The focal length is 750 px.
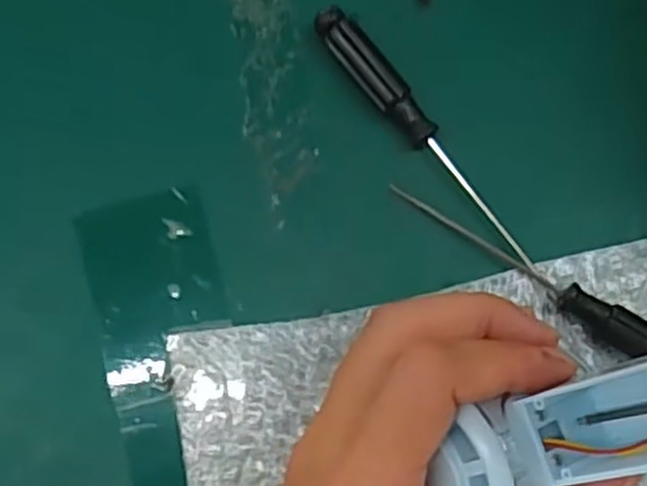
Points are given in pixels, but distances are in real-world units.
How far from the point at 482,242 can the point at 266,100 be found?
9.4 centimetres

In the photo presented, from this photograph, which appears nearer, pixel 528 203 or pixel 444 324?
pixel 444 324

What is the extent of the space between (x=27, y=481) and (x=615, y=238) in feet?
0.744

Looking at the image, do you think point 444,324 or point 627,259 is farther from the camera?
point 627,259

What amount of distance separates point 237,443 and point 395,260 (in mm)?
85

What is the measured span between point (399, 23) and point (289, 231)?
9.0 cm

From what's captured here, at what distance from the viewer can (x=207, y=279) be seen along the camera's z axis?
0.888 feet

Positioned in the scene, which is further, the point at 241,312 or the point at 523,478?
the point at 241,312

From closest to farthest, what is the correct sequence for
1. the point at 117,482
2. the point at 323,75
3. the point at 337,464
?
the point at 337,464 < the point at 117,482 < the point at 323,75

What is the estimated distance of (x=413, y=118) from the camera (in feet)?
0.894

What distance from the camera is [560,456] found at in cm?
19.8

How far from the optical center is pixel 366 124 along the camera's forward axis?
280mm

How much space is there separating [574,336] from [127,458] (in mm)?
163

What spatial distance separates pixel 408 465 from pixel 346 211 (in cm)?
11.4

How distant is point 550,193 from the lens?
10.94 inches

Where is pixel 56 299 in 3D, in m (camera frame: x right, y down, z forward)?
(-0.093, 0.020, 0.272)

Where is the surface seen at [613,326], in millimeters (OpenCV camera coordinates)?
(102, 29, 255)

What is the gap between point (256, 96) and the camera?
28.3 centimetres

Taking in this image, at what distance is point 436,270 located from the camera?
0.892ft

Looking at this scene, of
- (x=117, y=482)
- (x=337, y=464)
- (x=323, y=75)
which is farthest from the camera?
(x=323, y=75)

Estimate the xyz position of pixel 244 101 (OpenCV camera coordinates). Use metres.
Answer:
(-0.028, -0.051, 0.282)

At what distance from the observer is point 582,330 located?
0.266 metres

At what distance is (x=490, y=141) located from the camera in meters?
0.280
